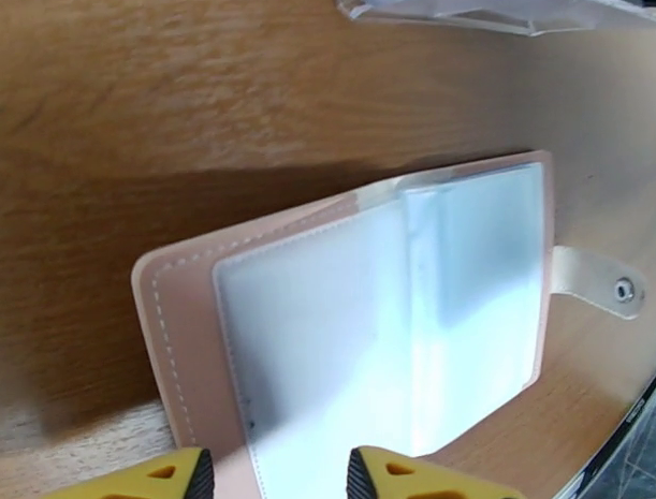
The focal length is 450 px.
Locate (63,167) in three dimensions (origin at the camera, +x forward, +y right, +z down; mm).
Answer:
(82, -55, -17)

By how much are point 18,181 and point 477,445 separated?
199 millimetres

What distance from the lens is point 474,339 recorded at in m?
0.156

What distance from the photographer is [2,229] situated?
7.7cm

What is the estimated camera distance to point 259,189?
106mm

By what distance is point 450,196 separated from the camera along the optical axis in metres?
0.135

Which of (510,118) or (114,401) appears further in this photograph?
(510,118)

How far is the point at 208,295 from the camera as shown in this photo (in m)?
0.102

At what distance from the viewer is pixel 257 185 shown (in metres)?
0.106

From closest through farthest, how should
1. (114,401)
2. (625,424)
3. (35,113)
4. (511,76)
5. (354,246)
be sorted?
(35,113), (114,401), (354,246), (511,76), (625,424)

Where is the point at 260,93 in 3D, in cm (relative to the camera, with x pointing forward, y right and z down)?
(10.1, -1.5, -3.6)

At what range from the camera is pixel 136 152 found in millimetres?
90

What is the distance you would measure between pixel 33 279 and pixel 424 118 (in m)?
0.112

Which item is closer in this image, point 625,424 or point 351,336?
point 351,336

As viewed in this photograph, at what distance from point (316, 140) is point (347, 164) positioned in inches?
0.44

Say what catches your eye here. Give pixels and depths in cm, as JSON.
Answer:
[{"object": "table", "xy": [93, 59], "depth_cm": 8.0}]

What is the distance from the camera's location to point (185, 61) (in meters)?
0.091

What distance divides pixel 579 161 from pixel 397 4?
12.7 cm
